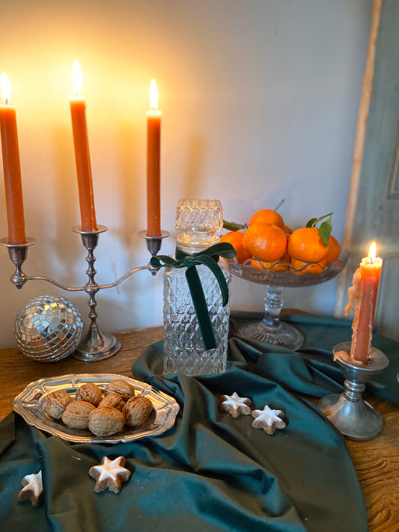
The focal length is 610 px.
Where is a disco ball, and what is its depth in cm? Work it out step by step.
Pixel: (49, 328)
Endpoints: (17, 341), (81, 314)
Size in the image = sqrt((81 - 17)^2 + (341 - 314)^2) = 69 px
True size ≈ 9.9 cm
Depth = focal length * true size / size in the image = 610 * 9.9 / 69 = 87.5 cm
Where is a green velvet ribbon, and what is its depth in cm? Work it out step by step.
Pixel: (196, 282)
Endpoints: (195, 253), (212, 349)
Size in the image = sqrt((212 - 195)^2 + (349 - 253)^2) = 97 px
True size ≈ 12.9 cm
Depth = focal length * true size / size in the image = 610 * 12.9 / 97 = 81.1 cm
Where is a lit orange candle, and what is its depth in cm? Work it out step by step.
Pixel: (81, 155)
Endpoints: (74, 62), (89, 230)
Size in the image = sqrt((89 - 74)^2 + (230 - 62)^2) = 169 px
True size ≈ 23.3 cm
Depth = focal length * true size / size in the image = 610 * 23.3 / 169 = 84.1 cm
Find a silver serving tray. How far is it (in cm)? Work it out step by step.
Pixel: (71, 385)
Endpoints: (13, 402), (176, 415)
Size in the image = sqrt((176 - 13)^2 + (415 - 402)^2) = 164 px
True size ≈ 20.8 cm
Depth = focal length * true size / size in the image = 610 * 20.8 / 164 = 77.4 cm
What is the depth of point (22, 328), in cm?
86.5
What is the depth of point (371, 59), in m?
1.06
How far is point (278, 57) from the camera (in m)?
1.03
